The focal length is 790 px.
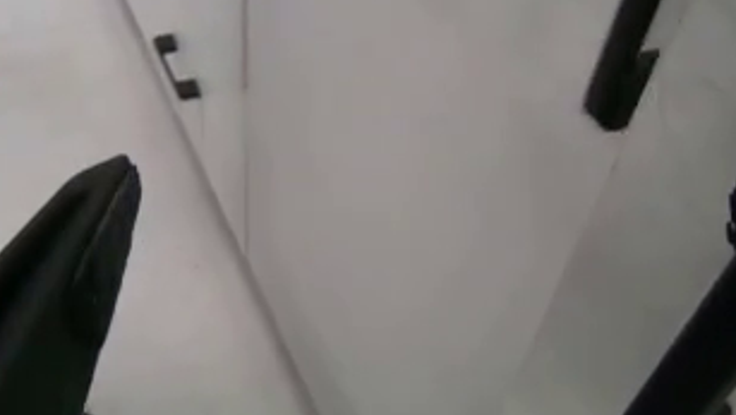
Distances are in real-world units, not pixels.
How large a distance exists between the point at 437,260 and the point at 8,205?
2.395 ft

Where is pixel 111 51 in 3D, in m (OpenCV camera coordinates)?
(-0.362, -0.219, 1.109)

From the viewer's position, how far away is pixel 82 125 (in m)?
1.023

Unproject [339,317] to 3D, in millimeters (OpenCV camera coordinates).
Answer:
(-21, 81, 571)

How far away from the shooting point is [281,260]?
0.692 m

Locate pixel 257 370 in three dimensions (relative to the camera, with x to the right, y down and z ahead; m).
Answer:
(-0.111, 0.165, 0.792)

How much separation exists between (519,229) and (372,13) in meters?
0.139

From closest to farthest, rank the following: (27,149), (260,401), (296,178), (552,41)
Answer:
(552,41) < (296,178) < (260,401) < (27,149)

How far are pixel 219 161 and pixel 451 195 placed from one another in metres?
0.516

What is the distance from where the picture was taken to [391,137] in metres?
0.393

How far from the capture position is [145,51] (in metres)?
1.110

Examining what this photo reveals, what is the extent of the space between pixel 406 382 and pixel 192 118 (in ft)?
1.677

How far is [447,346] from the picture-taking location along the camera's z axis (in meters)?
0.394

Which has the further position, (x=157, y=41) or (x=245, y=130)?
(x=157, y=41)

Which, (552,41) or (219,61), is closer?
(552,41)

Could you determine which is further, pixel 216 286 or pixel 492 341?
pixel 216 286

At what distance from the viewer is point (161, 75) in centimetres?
106.5

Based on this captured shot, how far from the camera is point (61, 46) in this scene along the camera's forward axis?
1.118 metres

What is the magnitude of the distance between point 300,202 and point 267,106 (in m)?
0.085

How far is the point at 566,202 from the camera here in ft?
0.869

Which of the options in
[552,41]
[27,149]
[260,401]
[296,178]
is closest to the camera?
[552,41]

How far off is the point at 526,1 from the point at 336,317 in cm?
35.7

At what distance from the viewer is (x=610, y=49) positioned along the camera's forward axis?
190 millimetres
